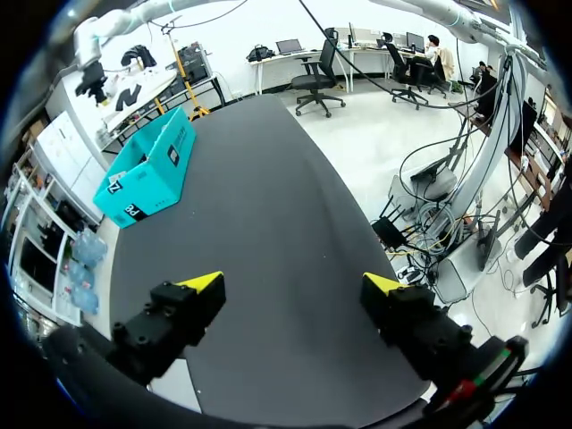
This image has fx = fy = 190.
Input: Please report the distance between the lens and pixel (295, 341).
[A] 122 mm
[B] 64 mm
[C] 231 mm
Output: C
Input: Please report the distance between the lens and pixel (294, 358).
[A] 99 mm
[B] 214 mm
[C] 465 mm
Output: B
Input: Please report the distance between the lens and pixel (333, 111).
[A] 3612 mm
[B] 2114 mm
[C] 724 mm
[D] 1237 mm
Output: B
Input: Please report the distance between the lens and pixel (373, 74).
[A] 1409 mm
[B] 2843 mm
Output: B
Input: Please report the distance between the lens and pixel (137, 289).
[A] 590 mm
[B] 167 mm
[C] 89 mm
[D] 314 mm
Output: D
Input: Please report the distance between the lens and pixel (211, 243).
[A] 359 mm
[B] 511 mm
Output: A
